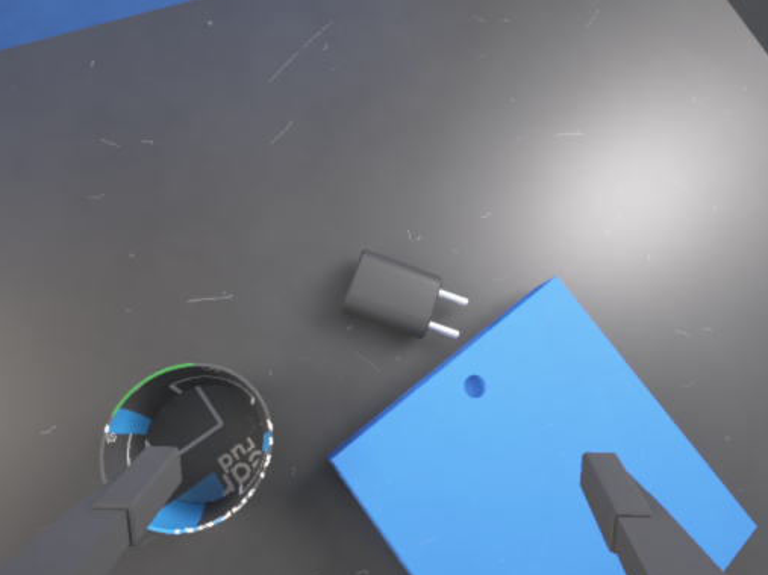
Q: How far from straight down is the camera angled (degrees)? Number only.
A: 17
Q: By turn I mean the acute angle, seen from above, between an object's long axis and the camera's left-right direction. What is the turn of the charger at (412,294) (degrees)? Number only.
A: 18
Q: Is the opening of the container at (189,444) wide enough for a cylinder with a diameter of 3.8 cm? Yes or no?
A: Yes.
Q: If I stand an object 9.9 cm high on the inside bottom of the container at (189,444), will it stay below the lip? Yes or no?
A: No.
